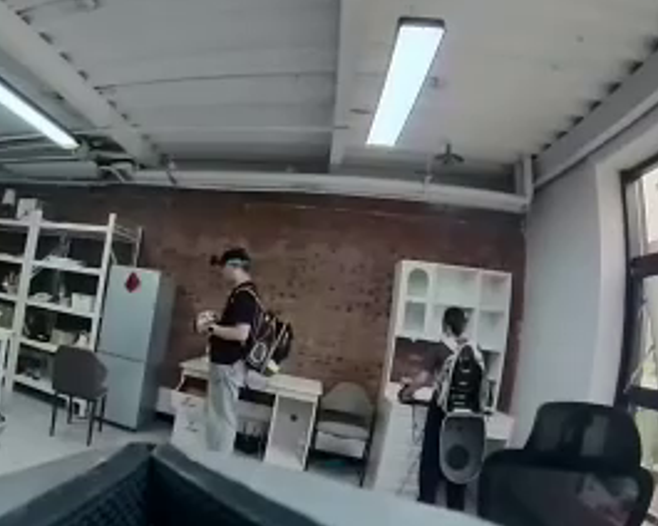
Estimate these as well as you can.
Q: In this picture, how far from the camera is the spot at pixel x=184, y=63? In feet, please.
A: 7.5 feet
Q: From where the camera stands, is the spot at pixel x=55, y=35 or the brick wall seen at x=338, y=281 closer?
A: the spot at pixel x=55, y=35
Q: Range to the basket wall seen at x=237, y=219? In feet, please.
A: I don't see any basket wall in this image.
Q: Compute the depth difference, the spot at pixel x=197, y=246 minus the spot at pixel x=11, y=423. In feet, please.
A: 5.1 feet
